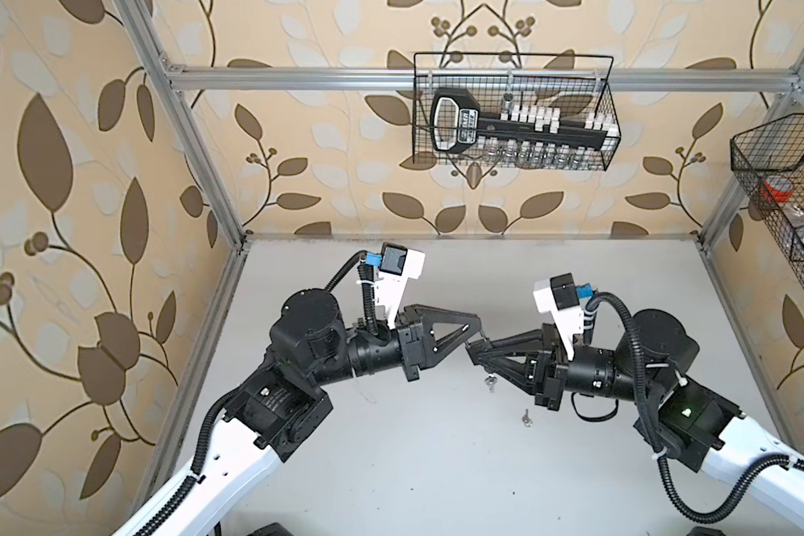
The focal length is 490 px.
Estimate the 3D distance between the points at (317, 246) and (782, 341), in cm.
104.8
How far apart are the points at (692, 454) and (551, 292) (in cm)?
22.2
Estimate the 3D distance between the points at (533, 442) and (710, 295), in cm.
56.1
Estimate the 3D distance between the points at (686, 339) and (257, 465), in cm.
44.0
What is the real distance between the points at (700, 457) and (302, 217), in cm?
99.9
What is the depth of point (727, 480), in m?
0.504
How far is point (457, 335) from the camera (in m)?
0.585
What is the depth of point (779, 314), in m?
1.015
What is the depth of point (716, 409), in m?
0.529
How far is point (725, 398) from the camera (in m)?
0.533
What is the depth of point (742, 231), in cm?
114.9
